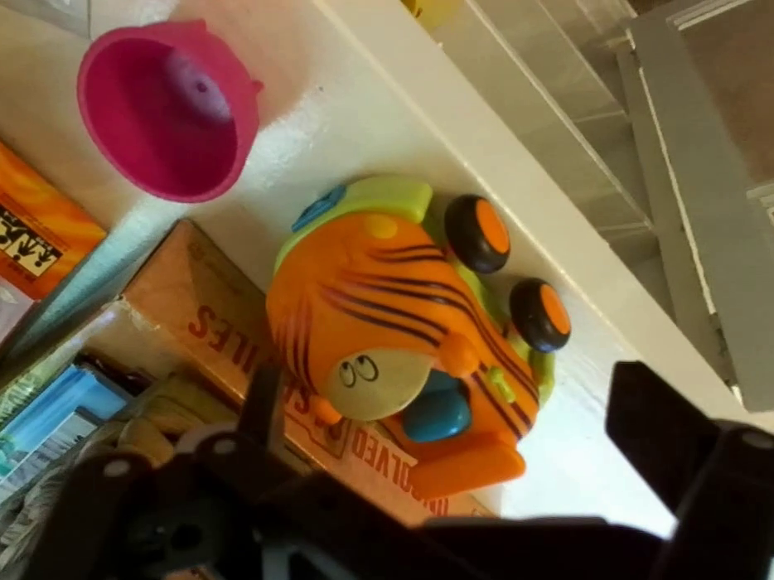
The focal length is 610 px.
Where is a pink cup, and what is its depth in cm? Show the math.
Pixel: (166, 113)
Edges: (112, 164), (230, 47)
Size in the image = sqrt((230 - 112)^2 + (164 - 47)^2) = 166 px
Real size ≈ 5.8 cm
Depth = focal length * real size / size in the image = 610 * 5.8 / 166 = 21.3 cm
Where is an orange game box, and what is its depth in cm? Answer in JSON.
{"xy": [332, 440], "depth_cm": 27.6}
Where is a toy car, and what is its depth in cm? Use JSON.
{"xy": [373, 298], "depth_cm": 19.7}
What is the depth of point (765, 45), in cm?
101.5
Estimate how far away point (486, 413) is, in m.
0.222
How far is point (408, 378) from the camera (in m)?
0.199
